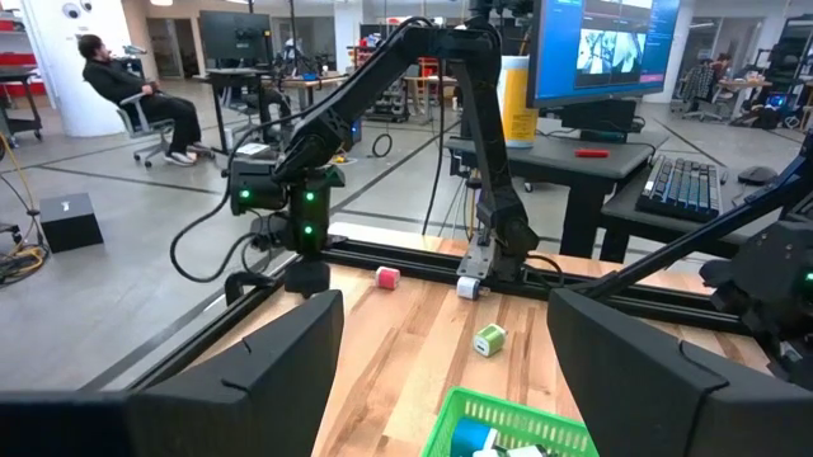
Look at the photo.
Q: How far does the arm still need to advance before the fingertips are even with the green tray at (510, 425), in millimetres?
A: Close to 219 mm.
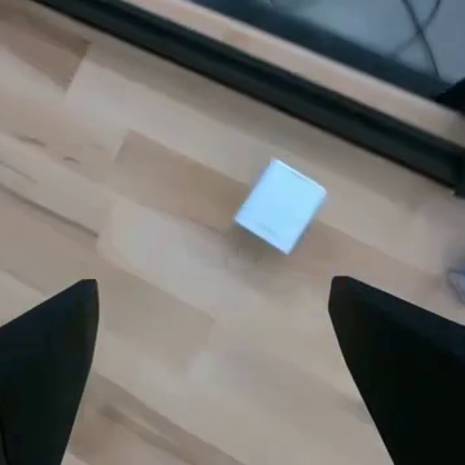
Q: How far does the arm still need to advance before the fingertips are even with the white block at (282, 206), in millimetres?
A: Close to 137 mm.
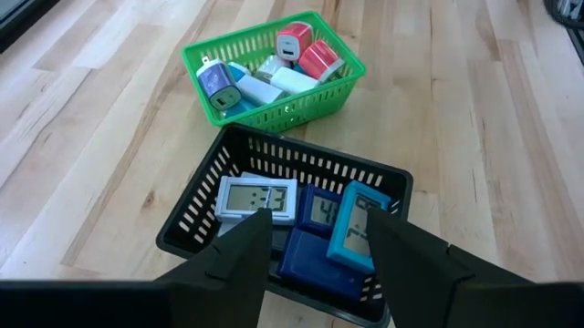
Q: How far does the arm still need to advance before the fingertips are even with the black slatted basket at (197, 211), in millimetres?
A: Close to 101 mm.
